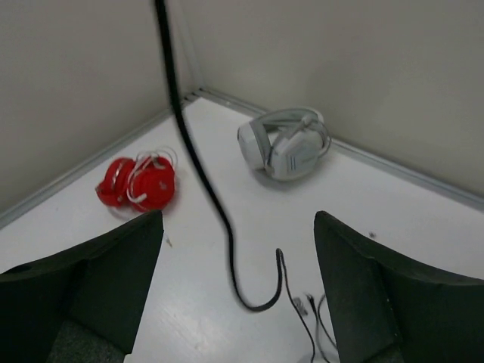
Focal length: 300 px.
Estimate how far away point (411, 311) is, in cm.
6.1
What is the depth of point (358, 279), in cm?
9.0
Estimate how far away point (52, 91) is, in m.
0.634
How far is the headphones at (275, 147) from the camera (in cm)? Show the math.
True size ≈ 16.7 cm
Edge pixels: (245, 160), (326, 128)
Apparent size = √((326 - 245)² + (160 - 128)²) = 87 px
Depth = focal length × true size / apparent size = 300 × 16.7 / 87 = 57.6 cm
